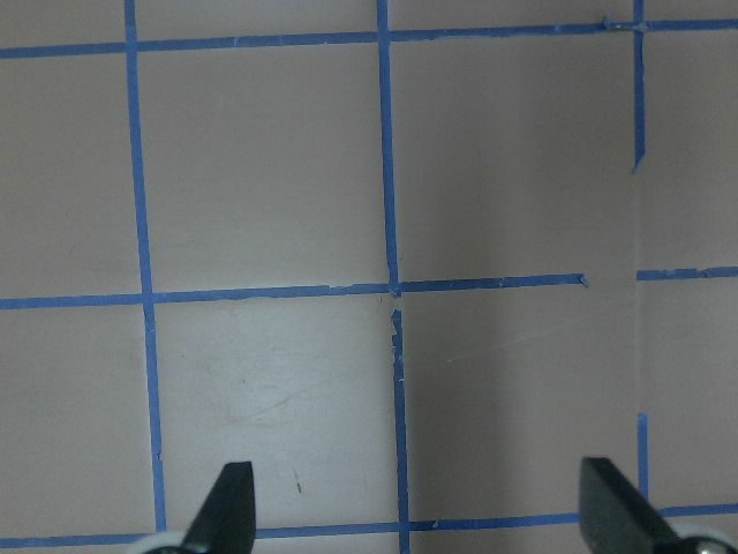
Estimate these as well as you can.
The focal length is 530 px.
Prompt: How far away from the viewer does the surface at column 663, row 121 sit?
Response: 0.513 meters

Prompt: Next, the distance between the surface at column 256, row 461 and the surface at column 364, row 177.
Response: 0.297 meters

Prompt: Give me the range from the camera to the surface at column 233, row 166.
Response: 0.512 meters

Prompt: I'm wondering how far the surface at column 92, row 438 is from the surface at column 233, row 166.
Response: 0.298 meters

